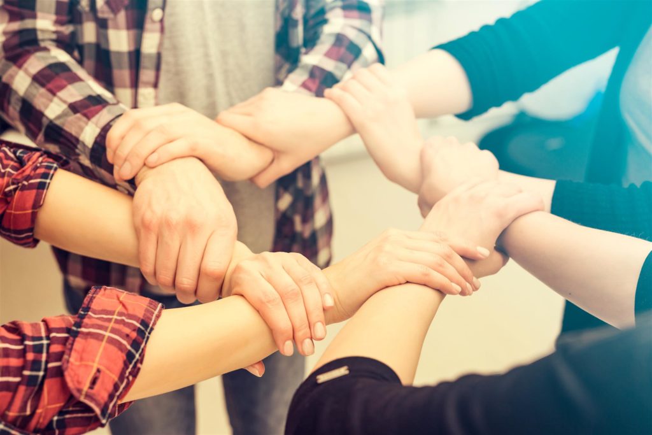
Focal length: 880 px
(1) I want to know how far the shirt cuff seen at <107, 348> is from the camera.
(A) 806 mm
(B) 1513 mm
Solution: A
